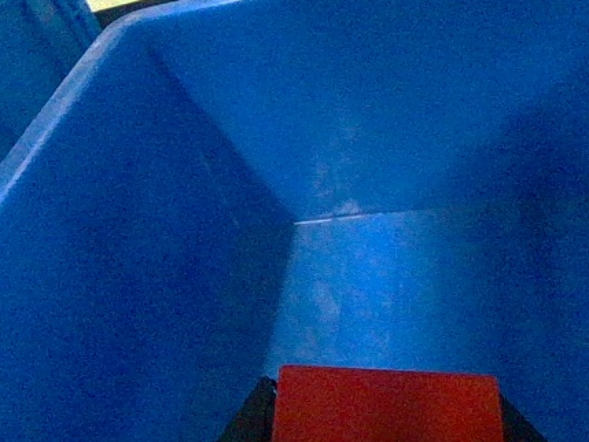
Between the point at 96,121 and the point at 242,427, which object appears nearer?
the point at 242,427

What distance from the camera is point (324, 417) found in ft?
0.259

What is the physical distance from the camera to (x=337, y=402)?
0.080 metres

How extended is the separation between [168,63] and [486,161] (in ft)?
0.667

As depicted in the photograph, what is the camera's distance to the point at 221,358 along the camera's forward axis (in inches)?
13.74

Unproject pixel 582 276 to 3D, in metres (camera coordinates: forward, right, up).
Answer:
(0.317, 0.171, -0.033)

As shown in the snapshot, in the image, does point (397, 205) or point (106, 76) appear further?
point (397, 205)

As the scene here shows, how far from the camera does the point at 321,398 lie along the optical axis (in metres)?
0.081

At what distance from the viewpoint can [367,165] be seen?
36.8cm

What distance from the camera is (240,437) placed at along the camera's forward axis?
7.5cm

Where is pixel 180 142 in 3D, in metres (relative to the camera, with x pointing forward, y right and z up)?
(0.358, -0.071, 0.049)

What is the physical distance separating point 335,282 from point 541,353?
0.136m

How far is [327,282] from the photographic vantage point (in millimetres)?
370

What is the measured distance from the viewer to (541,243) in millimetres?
341

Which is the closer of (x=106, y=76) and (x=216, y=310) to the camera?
(x=106, y=76)

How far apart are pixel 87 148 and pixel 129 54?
0.072 meters

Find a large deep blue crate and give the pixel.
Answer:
[78,290]

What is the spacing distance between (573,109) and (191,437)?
29.0cm
